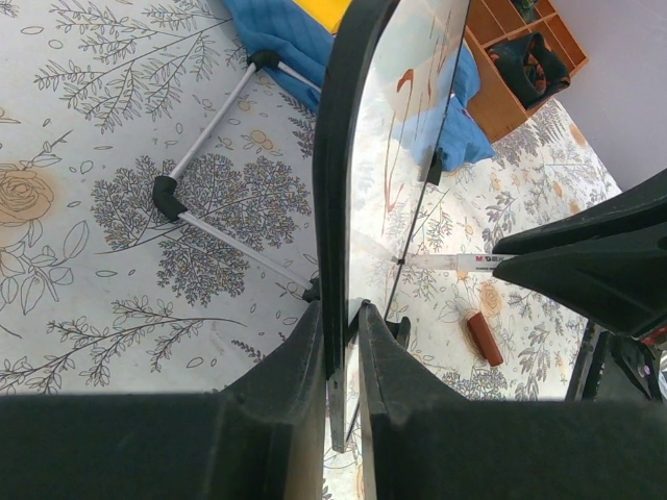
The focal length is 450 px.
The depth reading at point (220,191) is 27cm.
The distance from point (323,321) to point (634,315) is 19cm.
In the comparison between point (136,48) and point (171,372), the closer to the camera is point (171,372).
